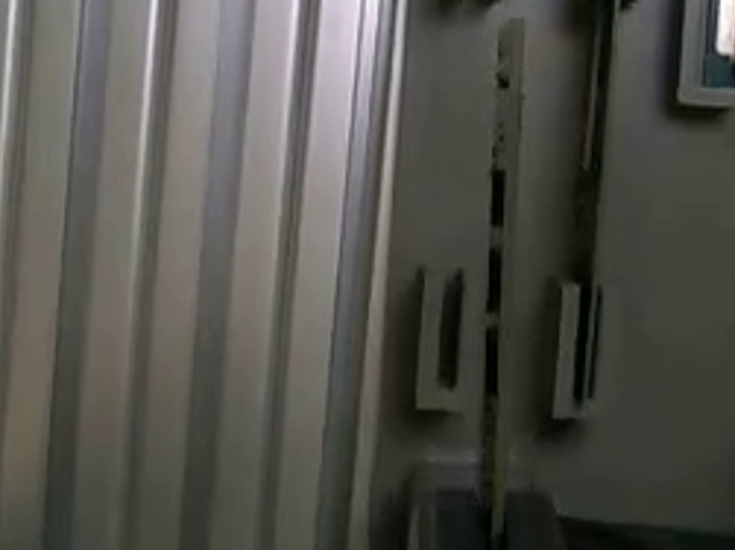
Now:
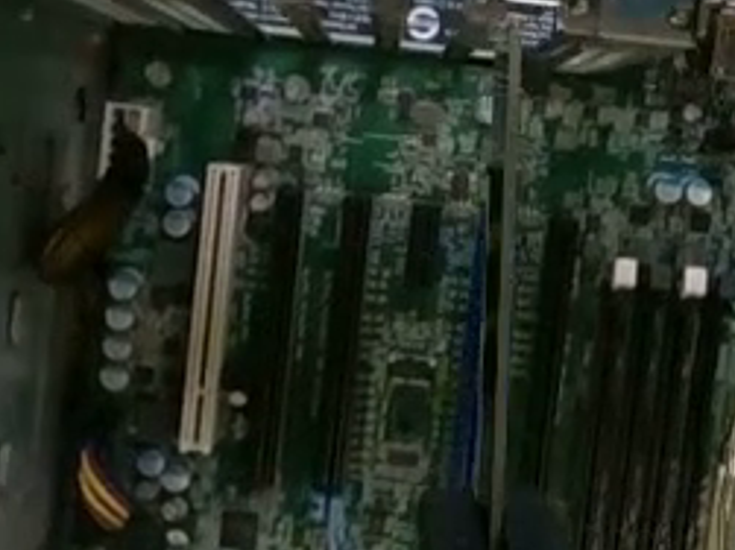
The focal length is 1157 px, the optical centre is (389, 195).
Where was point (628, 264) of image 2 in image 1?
out of view
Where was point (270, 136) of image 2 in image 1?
out of view
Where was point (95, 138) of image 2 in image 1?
out of view
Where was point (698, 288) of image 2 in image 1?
out of view
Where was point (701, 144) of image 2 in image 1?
out of view
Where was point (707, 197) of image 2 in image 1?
out of view
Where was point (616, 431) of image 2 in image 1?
out of view
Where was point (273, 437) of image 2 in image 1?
out of view
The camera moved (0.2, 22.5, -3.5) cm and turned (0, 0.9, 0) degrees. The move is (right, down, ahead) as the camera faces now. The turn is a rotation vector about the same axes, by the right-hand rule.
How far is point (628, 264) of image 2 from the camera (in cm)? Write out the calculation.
In image 1: out of view, so can't triangulate
Depth by eye ≈ 33.6 cm
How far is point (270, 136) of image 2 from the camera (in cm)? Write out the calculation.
In image 1: out of view, so can't triangulate
Depth by eye ≈ 35.2 cm
